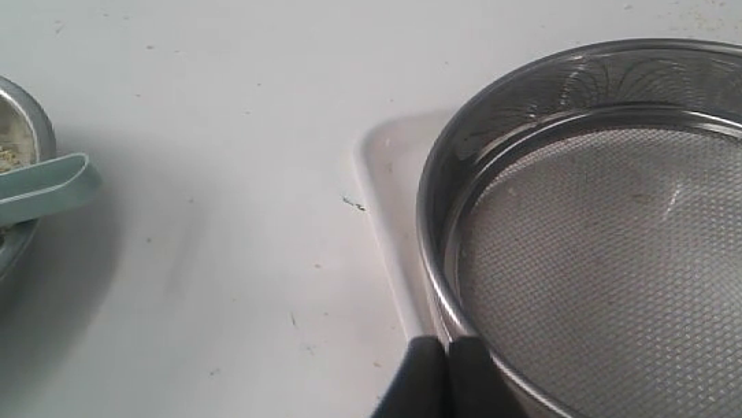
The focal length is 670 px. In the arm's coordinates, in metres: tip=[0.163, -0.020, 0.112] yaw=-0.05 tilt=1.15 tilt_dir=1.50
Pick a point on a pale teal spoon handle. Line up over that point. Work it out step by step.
Pale teal spoon handle: pixel (52, 185)
Where the gripper would land: below the picture
Offset right in the picture ≈ -0.141 m
Offset up in the picture ≈ 0.122 m
Picture right, in the arm's axes = (cos(yaw), sin(yaw)) = (cos(-0.05), sin(-0.05)) = (0.999, -0.050)
Picture up, in the arm's axes = (-sin(yaw), cos(yaw)) = (0.050, 0.999)
Move = offset right × picture right + offset up × picture up = -0.141 × (0.999, -0.050) + 0.122 × (0.050, 0.999) = (-0.135, 0.129) m
New position = tip + move = (0.163, -0.020) + (-0.135, 0.129) = (0.028, 0.109) m
Length of the move = √((-0.135)² + 0.129²) = 0.187 m
Already lined up (within 0.02 m)? 0.187 ≥ 0.02, so no
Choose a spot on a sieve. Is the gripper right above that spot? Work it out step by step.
Sieve: pixel (646, 213)
Where the gripper would land: below the picture
Offset right in the picture ≈ 0.103 m
Offset up in the picture ≈ 0.159 m
Picture right, in the arm's axes = (cos(yaw), sin(yaw)) = (cos(-0.05), sin(-0.05)) = (0.999, -0.050)
Picture up, in the arm's axes = (-sin(yaw), cos(yaw)) = (0.050, 0.999)
Move = offset right × picture right + offset up × picture up = 0.103 × (0.999, -0.050) + 0.159 × (0.050, 0.999) = (0.111, 0.154) m
New position = tip + move = (0.163, -0.020) + (0.111, 0.154) = (0.274, 0.134) m
Length of the move = √(0.111² + 0.154²) = 0.190 m
Lined up (within 0.02 m)? 0.190 ≥ 0.02, so no
